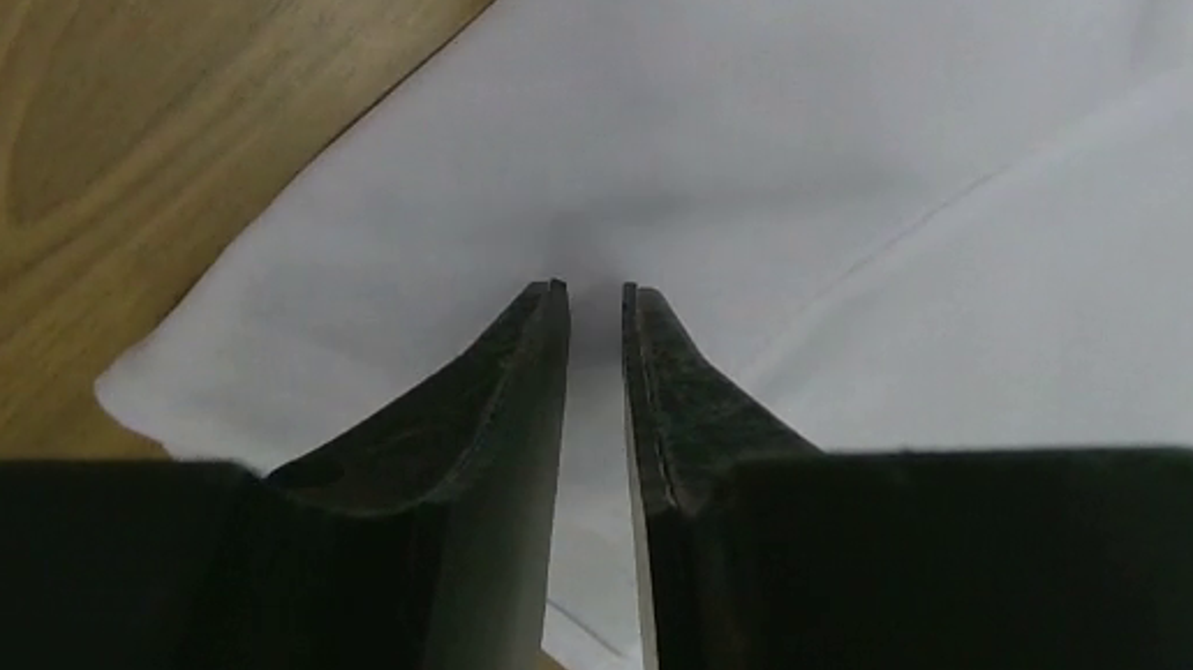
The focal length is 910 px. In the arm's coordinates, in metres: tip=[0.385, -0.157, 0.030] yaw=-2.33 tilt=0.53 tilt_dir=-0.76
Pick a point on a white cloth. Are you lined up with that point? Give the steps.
White cloth: pixel (949, 68)
Where the gripper would land: (595, 267)
Error right in the picture ≈ 0.059 m
Error up in the picture ≈ 0.035 m
Picture right, in the arm's axes = (cos(yaw), sin(yaw)) = (cos(-2.33), sin(-2.33)) = (-0.688, -0.725)
Picture up, in the arm's axes = (-sin(yaw), cos(yaw)) = (0.725, -0.688)
Move = error right * picture right + error up * picture up = 0.059 * (-0.688, -0.725) + 0.035 * (0.725, -0.688) = (-0.015, -0.067) m
New position = tip + move = (0.385, -0.157) + (-0.015, -0.067) = (0.370, -0.224) m
Length of the move = sqrt((-0.015)^2 + (-0.067)^2) = 0.069 m
Lined up (within 0.02 m)? 0.069 >= 0.02, so no
